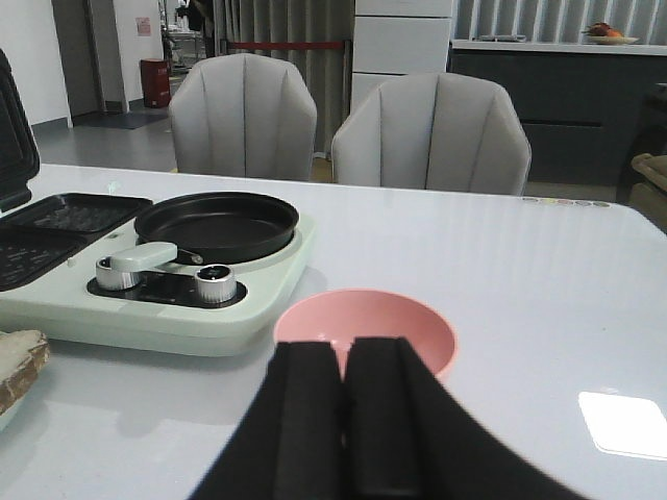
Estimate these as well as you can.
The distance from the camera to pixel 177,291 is 0.420 meters.
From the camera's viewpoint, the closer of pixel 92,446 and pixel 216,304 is pixel 92,446.
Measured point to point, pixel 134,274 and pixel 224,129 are 1.435 meters apart.
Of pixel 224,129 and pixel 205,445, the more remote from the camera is pixel 224,129.
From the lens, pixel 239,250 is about 0.466 meters away.
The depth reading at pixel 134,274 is 0.422 meters.
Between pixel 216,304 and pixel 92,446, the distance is 0.125 meters.
